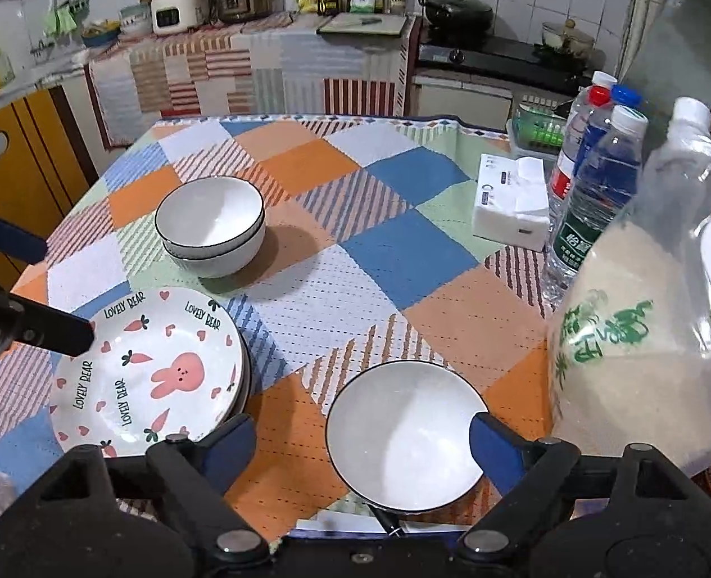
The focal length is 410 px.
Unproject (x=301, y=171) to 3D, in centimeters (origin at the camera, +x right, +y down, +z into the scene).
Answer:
(-8.1, -17.7, 61.0)

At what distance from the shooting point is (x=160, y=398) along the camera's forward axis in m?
0.334

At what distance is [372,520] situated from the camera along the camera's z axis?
0.282 meters

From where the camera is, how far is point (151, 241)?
0.516 metres

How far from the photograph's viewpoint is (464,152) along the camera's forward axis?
64.2cm

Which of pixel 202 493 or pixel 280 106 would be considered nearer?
pixel 202 493

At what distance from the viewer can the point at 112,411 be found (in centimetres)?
32.3

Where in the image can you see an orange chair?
(3, 161)

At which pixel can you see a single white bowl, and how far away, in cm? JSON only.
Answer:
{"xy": [402, 437], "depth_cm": 31.9}

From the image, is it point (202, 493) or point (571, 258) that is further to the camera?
point (571, 258)

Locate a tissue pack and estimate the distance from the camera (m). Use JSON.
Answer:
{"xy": [514, 206], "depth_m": 0.463}

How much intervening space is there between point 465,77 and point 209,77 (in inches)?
36.68

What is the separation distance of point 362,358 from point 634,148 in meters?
0.315

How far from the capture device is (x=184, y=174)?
0.627 metres

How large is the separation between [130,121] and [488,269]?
1.725 meters

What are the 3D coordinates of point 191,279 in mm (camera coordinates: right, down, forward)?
(-191, -14, 465)

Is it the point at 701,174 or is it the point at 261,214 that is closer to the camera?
the point at 701,174

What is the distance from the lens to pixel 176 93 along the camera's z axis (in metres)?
1.440

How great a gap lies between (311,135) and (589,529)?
0.716 meters

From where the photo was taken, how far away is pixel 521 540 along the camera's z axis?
0.052 m
